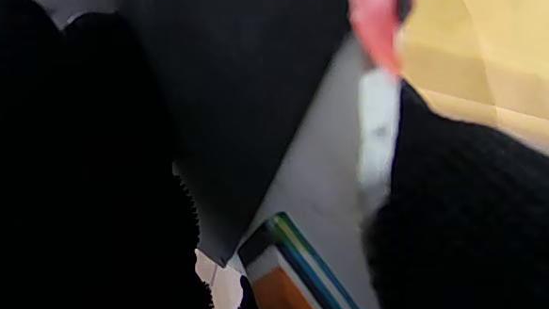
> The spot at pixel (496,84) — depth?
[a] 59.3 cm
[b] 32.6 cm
a
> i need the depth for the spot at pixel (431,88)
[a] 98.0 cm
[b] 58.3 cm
b
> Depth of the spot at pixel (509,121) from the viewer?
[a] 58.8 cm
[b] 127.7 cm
a
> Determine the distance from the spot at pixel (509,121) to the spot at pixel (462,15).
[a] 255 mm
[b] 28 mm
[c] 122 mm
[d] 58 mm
c
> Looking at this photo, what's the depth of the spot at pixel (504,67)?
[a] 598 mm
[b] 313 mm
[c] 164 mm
a
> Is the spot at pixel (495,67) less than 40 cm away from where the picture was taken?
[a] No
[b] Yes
a
